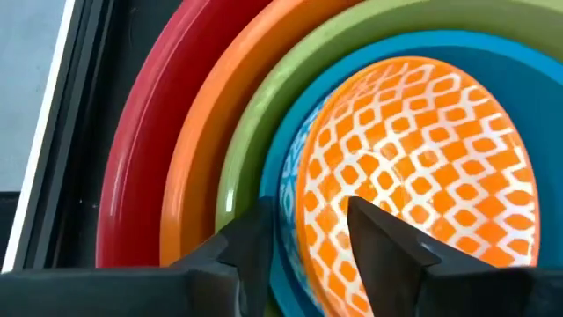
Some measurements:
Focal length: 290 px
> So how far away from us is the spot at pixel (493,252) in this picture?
approximately 113 mm
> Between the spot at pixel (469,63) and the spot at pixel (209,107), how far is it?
approximately 106 mm
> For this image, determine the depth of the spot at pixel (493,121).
approximately 116 mm
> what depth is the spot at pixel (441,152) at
approximately 122 mm
